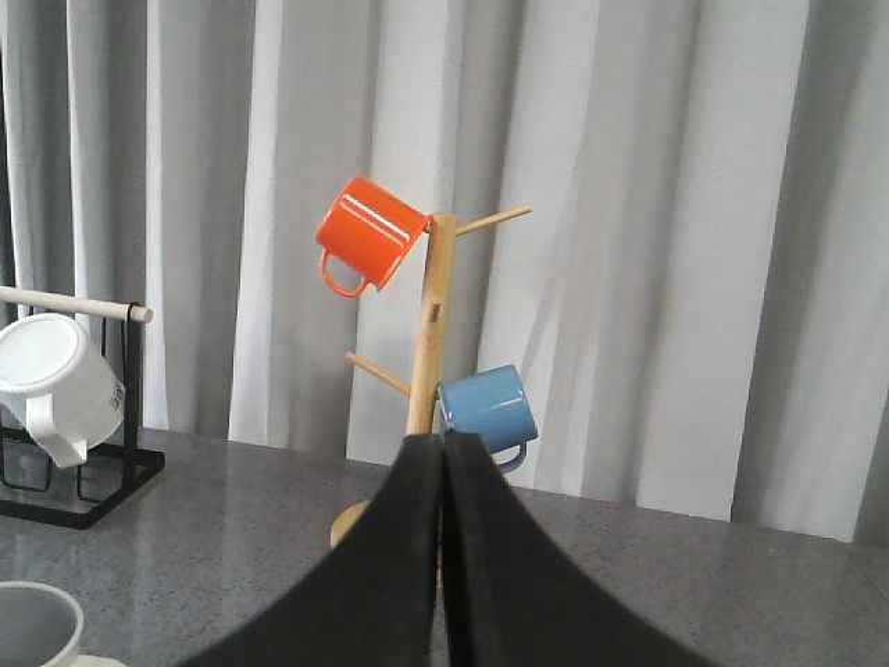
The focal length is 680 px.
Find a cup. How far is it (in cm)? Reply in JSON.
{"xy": [368, 229], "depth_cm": 52.6}
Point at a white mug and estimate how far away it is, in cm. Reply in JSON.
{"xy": [60, 388], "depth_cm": 53.2}
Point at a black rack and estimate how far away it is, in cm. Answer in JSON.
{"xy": [57, 500], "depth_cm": 60.0}
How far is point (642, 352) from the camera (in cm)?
70.1
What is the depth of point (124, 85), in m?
0.72
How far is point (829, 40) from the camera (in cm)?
61.9
